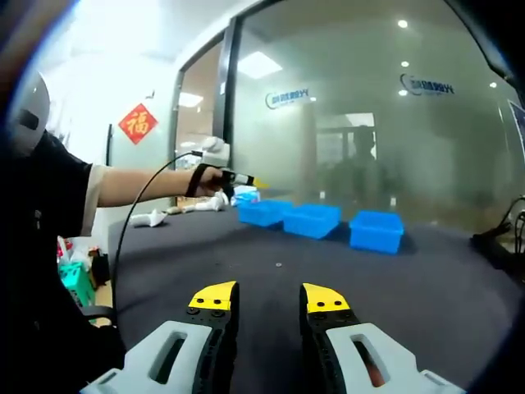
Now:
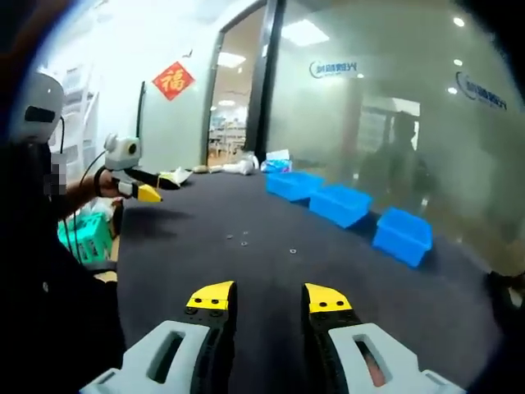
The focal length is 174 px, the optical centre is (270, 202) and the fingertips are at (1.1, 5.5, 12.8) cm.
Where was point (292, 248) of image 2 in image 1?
[277, 262]
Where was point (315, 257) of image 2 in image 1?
[300, 267]
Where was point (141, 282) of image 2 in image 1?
[139, 311]
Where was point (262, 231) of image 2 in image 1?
[244, 254]
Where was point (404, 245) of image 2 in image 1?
[379, 237]
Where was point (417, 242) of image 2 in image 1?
[390, 231]
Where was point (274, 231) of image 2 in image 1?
[256, 252]
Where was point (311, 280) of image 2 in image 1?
[307, 281]
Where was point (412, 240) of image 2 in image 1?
[385, 231]
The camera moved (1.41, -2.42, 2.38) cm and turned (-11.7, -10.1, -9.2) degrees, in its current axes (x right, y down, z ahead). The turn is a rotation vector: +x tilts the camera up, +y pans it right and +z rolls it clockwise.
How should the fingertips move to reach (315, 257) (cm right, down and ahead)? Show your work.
In image 1: (300, 267)
Lens distortion: small
Without the rotation = (300, 267) rotated by (11.7, 10.1, 9.2) degrees = (322, 237)
Disparity in y = 237 - 257 = -20 px
Pixels from centre = 237 - 202 = 35 px
Depth = (focal length × move down - pixels from centre × move ahead) / disparity = (174 × (-2.42) - 35 × 2.38) / (-20) = (-421.08 - 83.3) / (-20) = -504.38 / (-20) = 25.2 cm
Right of the camera ≈ 6.9 cm
Down from the camera ≈ 8.4 cm
Offset = (right, down, depth) - fingertips = (6.9, 8.4, 25.2) - (1.1, 5.5, 12.8) = (5.8, 2.9, 12.4) cm
Would the fingertips close on that exact spot? no
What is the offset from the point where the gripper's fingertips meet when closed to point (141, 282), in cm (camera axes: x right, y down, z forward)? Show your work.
In image 1: (139, 311)
Lens distortion: too large to triangulate
Depth by eye ≈ 15.2 cm
Right of the camera ≈ -15.8 cm
Down from the camera ≈ 9.8 cm
Offset = (right, down, depth) - fingertips = (-15.8, 9.8, 15.2) - (1.1, 5.5, 12.8) = (-16.9, 4.3, 2.4) cm
Would the fingertips close on that exact spot? no
